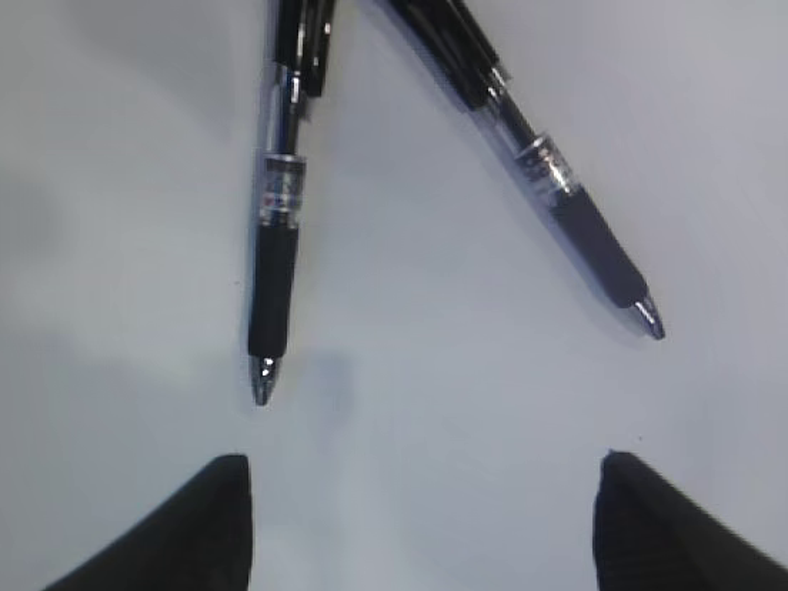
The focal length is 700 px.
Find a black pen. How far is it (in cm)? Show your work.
Position in the image: (294, 43)
Edge pixels: (260, 197), (302, 203)
Span in the image = √((302 - 260)² + (203 - 197)²) = 42 px
Real span ≈ 1.2 cm
Distance from the camera = focal length · real span / span in the image = 700 · 1.2 / 42 = 20.0 cm
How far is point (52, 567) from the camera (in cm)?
22.4
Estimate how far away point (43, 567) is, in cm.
22.4
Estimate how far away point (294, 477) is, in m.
0.222
